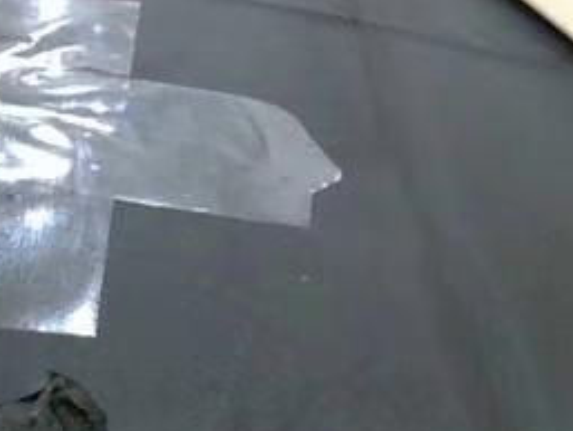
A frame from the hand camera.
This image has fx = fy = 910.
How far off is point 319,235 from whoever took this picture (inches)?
8.9 in
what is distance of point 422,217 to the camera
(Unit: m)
0.243 m
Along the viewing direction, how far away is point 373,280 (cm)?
21.6 cm
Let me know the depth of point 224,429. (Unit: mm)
172 mm
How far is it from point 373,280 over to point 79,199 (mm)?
72 mm
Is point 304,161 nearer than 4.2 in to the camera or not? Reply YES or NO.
NO
